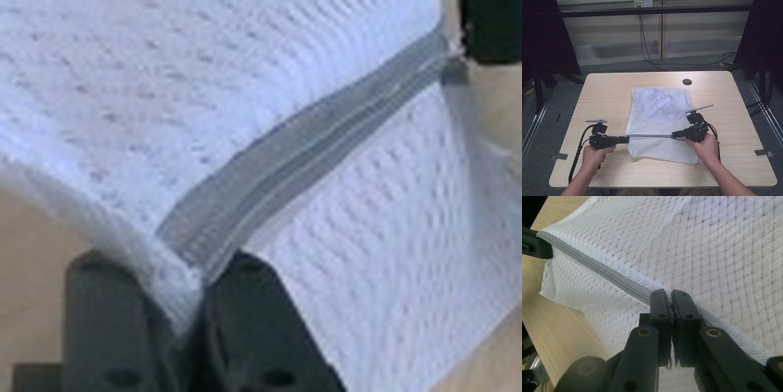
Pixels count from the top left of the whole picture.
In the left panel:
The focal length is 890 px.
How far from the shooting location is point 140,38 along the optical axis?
0.173 m

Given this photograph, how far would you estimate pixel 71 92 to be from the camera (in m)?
0.157

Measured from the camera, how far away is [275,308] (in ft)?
0.316

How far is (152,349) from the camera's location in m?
0.091

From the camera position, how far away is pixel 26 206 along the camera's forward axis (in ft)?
0.595

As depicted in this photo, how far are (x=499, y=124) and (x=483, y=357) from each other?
145 millimetres

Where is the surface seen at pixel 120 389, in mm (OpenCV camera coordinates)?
(-13, 17, 77)

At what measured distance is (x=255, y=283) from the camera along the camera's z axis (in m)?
0.106

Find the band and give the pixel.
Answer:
(307, 157)

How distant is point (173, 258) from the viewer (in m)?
0.107

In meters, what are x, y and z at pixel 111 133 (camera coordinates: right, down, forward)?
(-0.025, -0.011, 0.149)

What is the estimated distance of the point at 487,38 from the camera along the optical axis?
25.5cm
